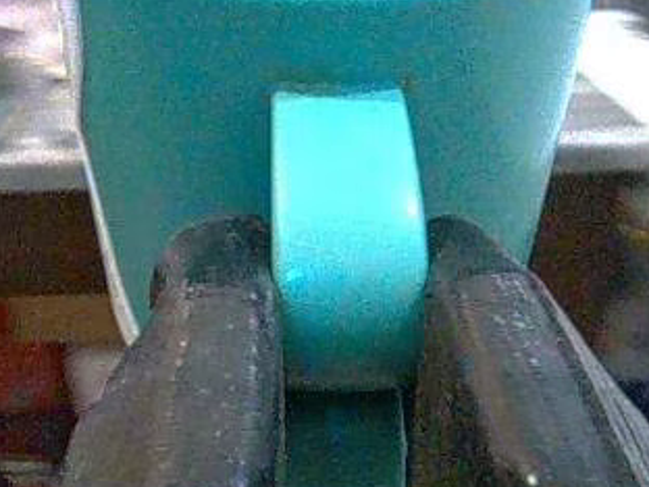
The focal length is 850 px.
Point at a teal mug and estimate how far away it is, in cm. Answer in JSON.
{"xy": [329, 17], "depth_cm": 8.4}
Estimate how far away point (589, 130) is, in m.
0.433
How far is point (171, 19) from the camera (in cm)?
8.7
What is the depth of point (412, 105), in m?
0.092
